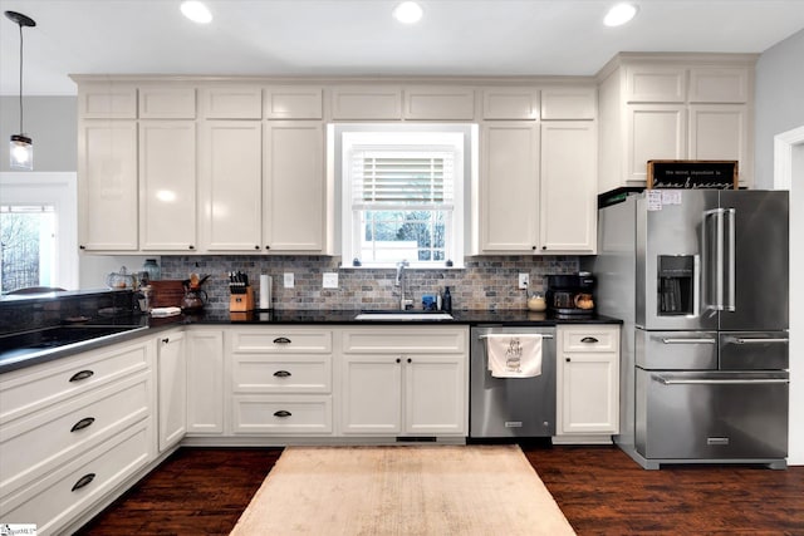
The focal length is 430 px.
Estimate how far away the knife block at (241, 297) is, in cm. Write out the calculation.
Edges: (246, 286), (246, 312)
True span ≈ 20.2 cm
Apparent span = 312 - 286 = 26 px
Depth = focal length · true span / apparent span = 430 · 20.2 / 26 = 334.1 cm
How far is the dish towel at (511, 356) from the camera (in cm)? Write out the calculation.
Edges: (487, 356), (542, 356)
True span ≈ 37.1 cm
Apparent span = 542 - 487 = 55 px
Depth = focal length · true span / apparent span = 430 · 37.1 / 55 = 290.1 cm
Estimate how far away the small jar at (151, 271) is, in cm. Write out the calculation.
Edges: (151, 258), (151, 280)
True span ≈ 18.8 cm
Apparent span = 280 - 258 = 22 px
Depth = focal length · true span / apparent span = 430 · 18.8 / 22 = 367.5 cm
